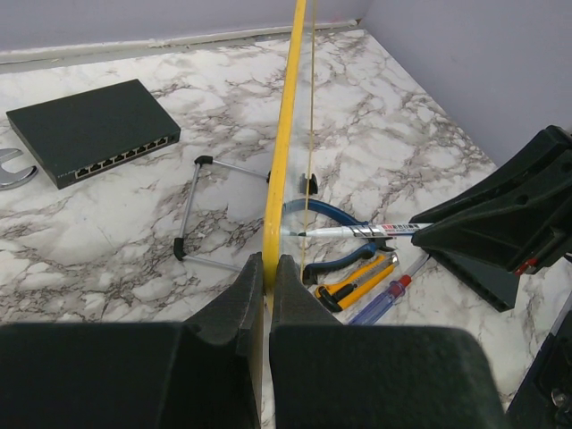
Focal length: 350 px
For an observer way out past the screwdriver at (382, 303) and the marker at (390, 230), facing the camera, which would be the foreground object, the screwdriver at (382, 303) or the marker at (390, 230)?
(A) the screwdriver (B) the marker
A
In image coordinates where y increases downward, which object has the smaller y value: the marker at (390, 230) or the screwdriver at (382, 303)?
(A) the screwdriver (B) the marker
B
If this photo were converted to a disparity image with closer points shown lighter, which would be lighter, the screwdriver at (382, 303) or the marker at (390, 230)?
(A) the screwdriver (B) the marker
B
